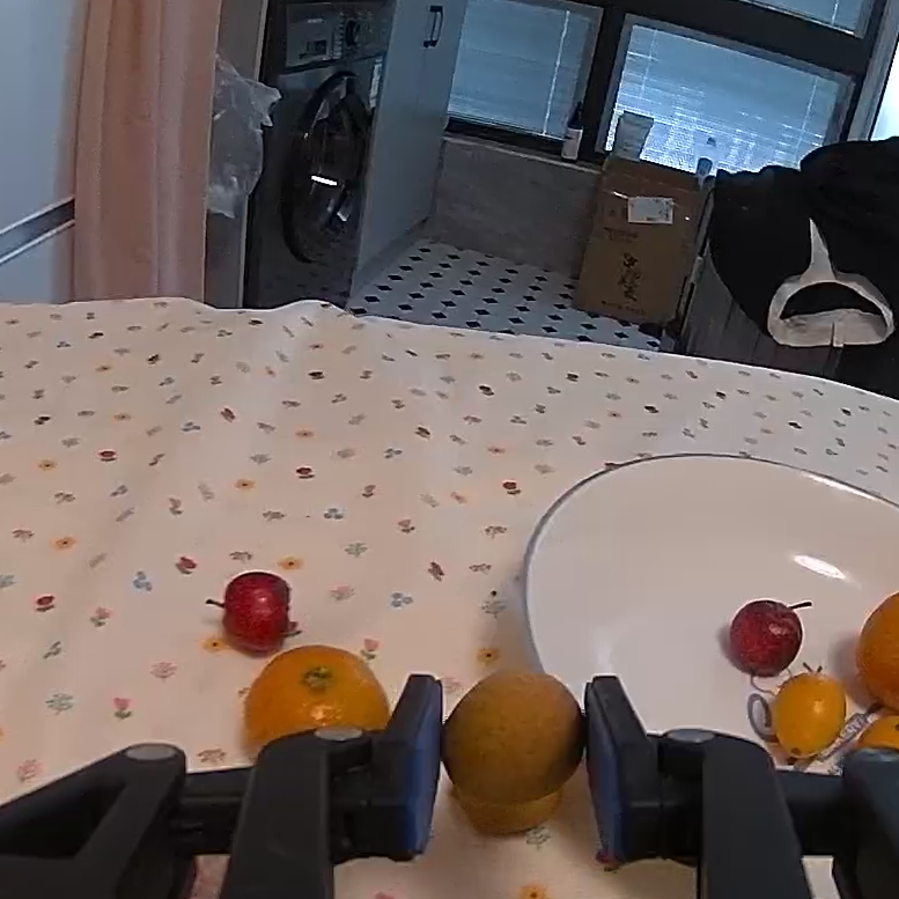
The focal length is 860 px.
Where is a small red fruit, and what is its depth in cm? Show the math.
Pixel: (258, 609)
Edges: (250, 571), (256, 656)
Apparent size = √((256 - 250)² + (656 - 571)²) = 85 px
Physical size ≈ 2.6 cm
Distance from the camera = focal length × physical size / apparent size = 860 × 2.6 / 85 = 26.3 cm
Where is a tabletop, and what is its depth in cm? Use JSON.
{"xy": [7, 462], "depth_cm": 30.5}
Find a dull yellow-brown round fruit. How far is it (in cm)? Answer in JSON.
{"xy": [513, 736], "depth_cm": 13.4}
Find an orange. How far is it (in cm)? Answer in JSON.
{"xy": [316, 695], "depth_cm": 21.1}
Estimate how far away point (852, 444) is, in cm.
47.0
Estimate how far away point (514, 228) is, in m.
2.74
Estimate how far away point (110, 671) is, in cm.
23.4
